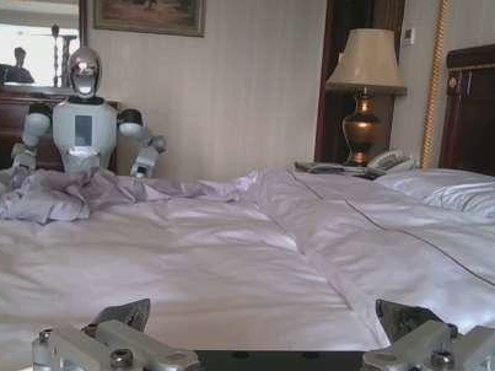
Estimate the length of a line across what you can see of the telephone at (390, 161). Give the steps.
Real span ≈ 23.1 cm
Opposite edges: (366, 165), (413, 158)
Apparent span = √((413 - 366)² + (165 - 158)²) = 48 px
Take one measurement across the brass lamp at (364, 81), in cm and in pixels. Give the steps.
Real span ≈ 59.3 cm
Opposite edges: (354, 29), (376, 139)
Apparent span = √((376 - 354)² + (139 - 29)²) = 112 px
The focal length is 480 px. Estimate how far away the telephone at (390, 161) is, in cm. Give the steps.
Depth = focal length · real span / apparent span = 480 · 23.1 / 48 = 231.0 cm
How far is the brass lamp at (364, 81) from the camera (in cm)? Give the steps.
Depth = focal length · real span / apparent span = 480 · 59.3 / 112 = 254.1 cm
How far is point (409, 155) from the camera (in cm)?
239.6
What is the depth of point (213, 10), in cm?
360.3
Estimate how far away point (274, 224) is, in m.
1.194
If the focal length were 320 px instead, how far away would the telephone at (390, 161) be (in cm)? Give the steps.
Depth = focal length · real span / apparent span = 320 · 23.1 / 48 = 154.0 cm
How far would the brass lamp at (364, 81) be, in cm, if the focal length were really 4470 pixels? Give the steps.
Depth = focal length · real span / apparent span = 4470 · 59.3 / 112 = 2366.7 cm
